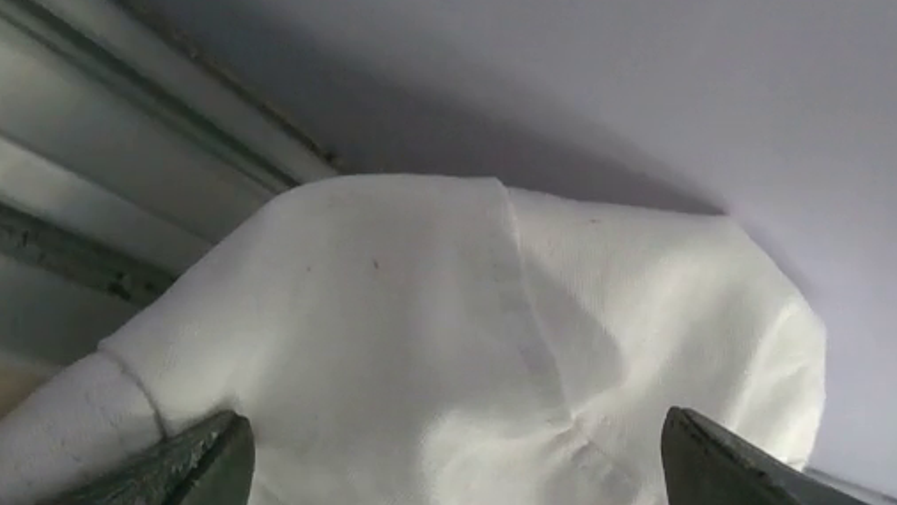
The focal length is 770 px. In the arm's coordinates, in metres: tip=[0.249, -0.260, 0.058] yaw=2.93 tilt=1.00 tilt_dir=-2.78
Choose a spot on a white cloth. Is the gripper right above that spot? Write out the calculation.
White cloth: pixel (451, 330)
Going straight down, the gripper lands at: (455, 424)
Offset right in the image: about 0.000 m
Offset up in the image: about 0.019 m
Image right, in the arm's axes = (cos(yaw), sin(yaw)) = (cos(2.93), sin(2.93)) = (-0.978, 0.210)
Image up, in the arm's axes = (-sin(yaw), cos(yaw)) = (-0.210, -0.978)
Move = offset right * image right + offset up * image up = 0.000 * (-0.978, 0.210) + 0.019 * (-0.210, -0.978) = (-0.004, -0.019) m
New position = tip + move = (0.249, -0.260) + (-0.004, -0.019) = (0.245, -0.279) m
Distance to move = sqrt((-0.004)^2 + (-0.019)^2) = 0.019 m
Lined up (within 0.02 m)? 0.019 < 0.02, so yes
